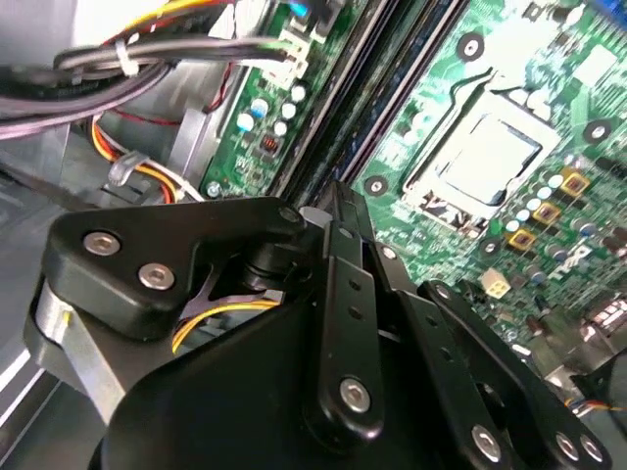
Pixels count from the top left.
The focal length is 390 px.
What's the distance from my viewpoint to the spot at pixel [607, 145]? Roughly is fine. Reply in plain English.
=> It's 7 inches away.
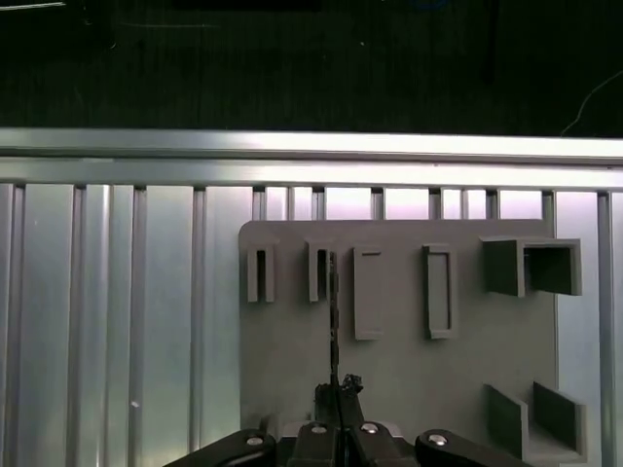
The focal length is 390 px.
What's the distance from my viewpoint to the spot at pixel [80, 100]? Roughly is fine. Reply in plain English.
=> It's 42 inches away.
